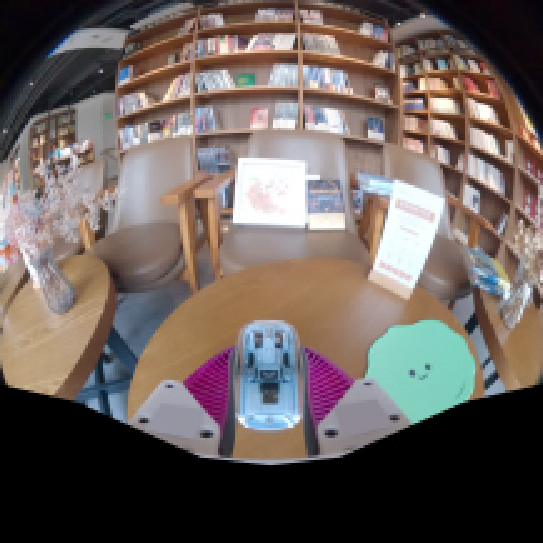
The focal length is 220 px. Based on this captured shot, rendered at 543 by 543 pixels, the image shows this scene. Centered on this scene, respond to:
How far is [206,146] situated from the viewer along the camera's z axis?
1.754 metres

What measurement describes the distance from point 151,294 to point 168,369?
3.666 ft

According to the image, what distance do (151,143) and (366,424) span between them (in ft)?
4.121

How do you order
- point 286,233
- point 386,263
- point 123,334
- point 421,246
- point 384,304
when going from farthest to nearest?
point 123,334, point 286,233, point 386,263, point 384,304, point 421,246

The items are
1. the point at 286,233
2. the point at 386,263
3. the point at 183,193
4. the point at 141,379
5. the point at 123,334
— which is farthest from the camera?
the point at 123,334

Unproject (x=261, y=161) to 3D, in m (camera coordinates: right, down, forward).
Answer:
(-0.042, -0.461, 0.838)

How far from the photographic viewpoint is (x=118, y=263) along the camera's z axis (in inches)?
25.94

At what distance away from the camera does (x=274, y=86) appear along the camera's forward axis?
1238 mm

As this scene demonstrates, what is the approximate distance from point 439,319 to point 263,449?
1.312 feet

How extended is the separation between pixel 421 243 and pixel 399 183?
4.74 inches

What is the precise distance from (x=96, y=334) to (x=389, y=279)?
61.0 centimetres

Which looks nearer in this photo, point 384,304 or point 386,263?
point 384,304

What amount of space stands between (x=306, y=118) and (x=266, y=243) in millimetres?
1310

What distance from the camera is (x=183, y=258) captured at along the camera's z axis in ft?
2.650

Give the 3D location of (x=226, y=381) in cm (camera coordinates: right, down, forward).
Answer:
(-2.4, 5.9, 10.5)

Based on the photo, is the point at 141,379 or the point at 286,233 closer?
the point at 141,379

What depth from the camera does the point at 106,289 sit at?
401mm

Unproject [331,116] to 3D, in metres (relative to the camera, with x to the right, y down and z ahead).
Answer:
(0.483, -1.237, 1.377)

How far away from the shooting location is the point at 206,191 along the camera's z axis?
645 millimetres

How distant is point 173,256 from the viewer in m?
0.752

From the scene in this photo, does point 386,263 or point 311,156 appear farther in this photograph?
point 311,156

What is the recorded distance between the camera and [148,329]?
1001 mm

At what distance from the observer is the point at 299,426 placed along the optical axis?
0.710 feet
